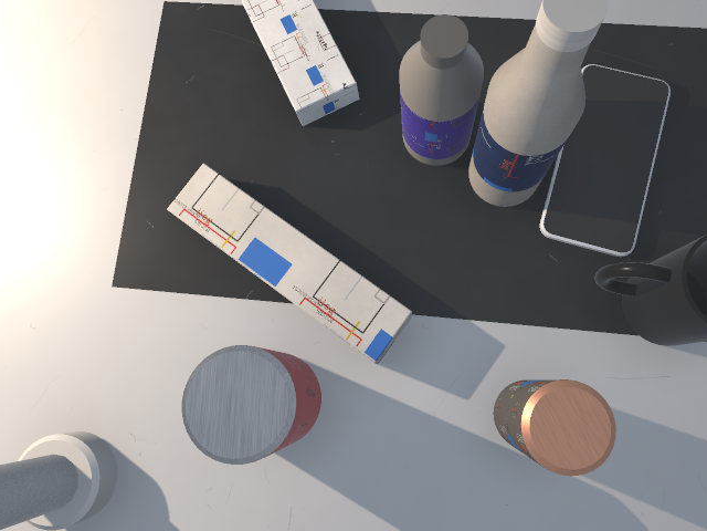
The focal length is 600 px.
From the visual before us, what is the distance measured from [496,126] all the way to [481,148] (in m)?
0.054

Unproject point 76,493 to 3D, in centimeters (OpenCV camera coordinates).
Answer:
(-20.6, 17.0, 45.2)

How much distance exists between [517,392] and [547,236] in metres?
0.149

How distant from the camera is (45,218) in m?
0.536

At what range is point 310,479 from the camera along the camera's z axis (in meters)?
0.470

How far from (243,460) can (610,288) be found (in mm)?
289

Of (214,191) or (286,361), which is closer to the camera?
(286,361)

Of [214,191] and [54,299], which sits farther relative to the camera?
[54,299]

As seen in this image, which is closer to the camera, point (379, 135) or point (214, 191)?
point (214, 191)

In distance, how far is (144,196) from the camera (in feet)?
1.739

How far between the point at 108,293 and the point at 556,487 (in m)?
0.397

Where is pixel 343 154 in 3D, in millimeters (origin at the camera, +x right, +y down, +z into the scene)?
(-9, -97, 518)

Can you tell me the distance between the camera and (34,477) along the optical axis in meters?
0.409

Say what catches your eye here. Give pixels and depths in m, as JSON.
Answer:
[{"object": "phone", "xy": [607, 163], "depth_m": 0.484}, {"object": "can", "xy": [249, 403], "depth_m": 0.376}, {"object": "bottle", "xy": [440, 91], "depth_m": 0.394}]

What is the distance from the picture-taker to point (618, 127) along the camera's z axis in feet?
1.603

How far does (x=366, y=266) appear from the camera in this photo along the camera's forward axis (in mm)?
497

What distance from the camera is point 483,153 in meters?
0.422

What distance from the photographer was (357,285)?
458 millimetres
